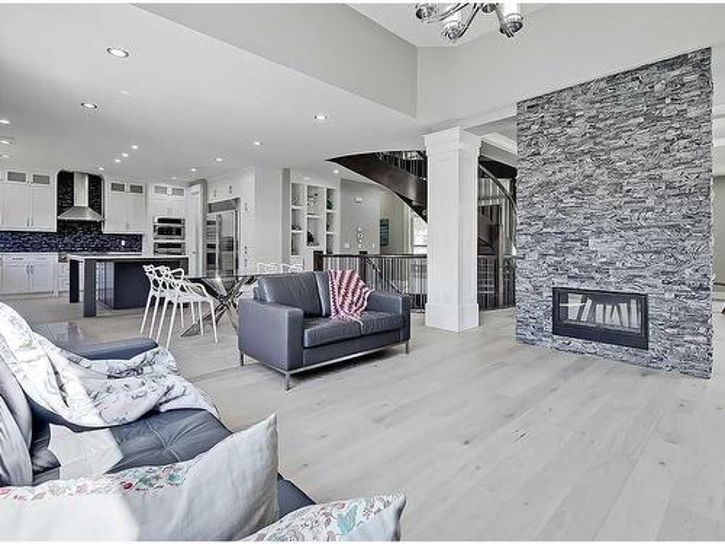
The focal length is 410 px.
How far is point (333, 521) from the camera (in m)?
0.558
